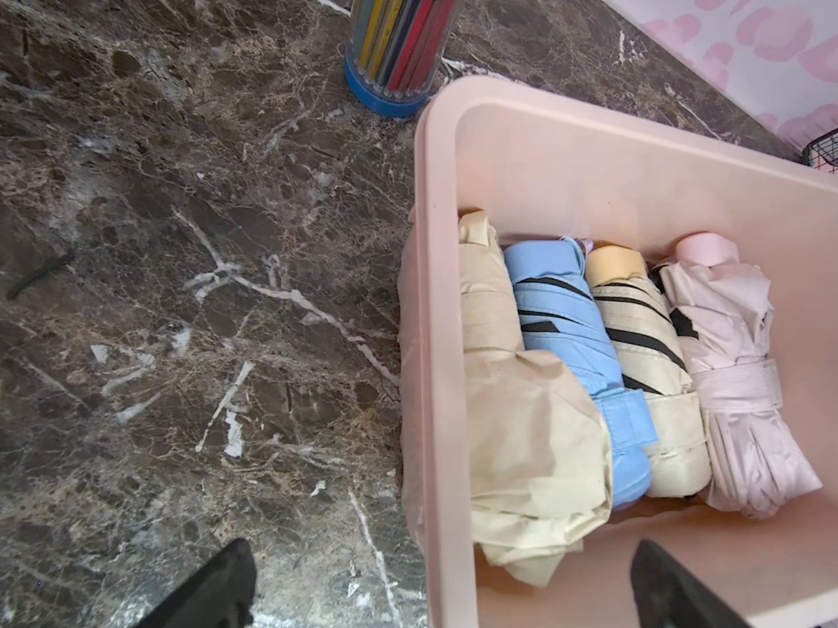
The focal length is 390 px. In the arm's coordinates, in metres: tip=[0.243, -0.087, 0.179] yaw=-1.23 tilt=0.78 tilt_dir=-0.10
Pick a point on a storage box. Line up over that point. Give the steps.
Storage box: pixel (564, 166)
Where the gripper would land: (338, 482)
Offset right in the image: about 0.085 m
Offset up in the image: about 0.152 m
Image right, in the arm's axes = (cos(yaw), sin(yaw)) = (cos(-1.23), sin(-1.23)) = (0.334, -0.942)
Image up, in the arm's axes = (-sin(yaw), cos(yaw)) = (0.942, 0.334)
Move = offset right * image right + offset up * image up = 0.085 * (0.334, -0.942) + 0.152 * (0.942, 0.334) = (0.172, -0.029) m
Target = tip + move = (0.243, -0.087) + (0.172, -0.029) = (0.415, -0.116) m
Length of the move = sqrt(0.172^2 + (-0.029)^2) = 0.174 m
Lined up before the move (within 0.02 m)? 0.174 >= 0.02, so no
